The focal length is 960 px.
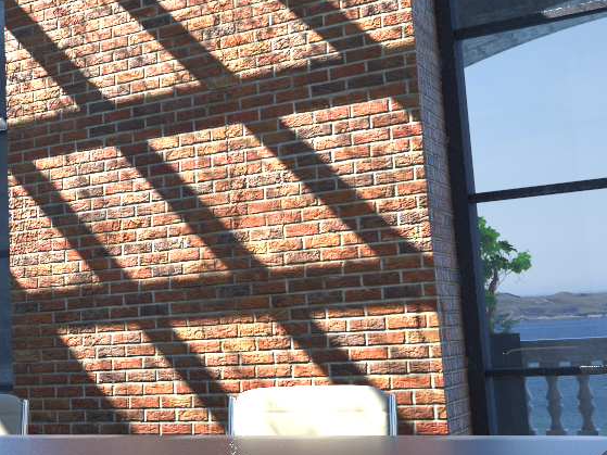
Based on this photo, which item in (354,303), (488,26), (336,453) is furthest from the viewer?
(488,26)

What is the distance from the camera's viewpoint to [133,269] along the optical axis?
4967 mm

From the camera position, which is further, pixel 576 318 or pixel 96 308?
pixel 96 308

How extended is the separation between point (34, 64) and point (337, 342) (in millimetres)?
2393

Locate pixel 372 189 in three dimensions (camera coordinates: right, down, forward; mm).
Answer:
(315, -175, 4462)

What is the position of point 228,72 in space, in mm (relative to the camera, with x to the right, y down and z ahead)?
(-377, -783, 4820)

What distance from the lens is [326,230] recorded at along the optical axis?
4.54 metres

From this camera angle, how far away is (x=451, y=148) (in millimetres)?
4737

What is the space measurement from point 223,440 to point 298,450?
14.3 inches

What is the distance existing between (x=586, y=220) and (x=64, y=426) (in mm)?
2833

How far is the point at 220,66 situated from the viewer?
4844 mm

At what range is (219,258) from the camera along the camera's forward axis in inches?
187

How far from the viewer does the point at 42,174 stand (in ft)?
17.3

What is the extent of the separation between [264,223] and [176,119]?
0.75 meters

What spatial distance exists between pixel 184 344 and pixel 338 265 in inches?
36.0

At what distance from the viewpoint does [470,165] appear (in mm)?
4778

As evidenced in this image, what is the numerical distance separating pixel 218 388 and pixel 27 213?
60.5 inches

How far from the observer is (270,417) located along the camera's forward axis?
3007 mm

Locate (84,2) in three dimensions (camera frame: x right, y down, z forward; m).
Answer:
(-1.22, -1.25, 5.24)

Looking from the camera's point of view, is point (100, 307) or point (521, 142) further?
point (100, 307)

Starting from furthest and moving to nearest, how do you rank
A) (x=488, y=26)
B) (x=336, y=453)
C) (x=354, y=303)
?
(x=488, y=26) → (x=354, y=303) → (x=336, y=453)

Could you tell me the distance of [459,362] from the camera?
178 inches

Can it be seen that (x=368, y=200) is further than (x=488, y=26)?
No
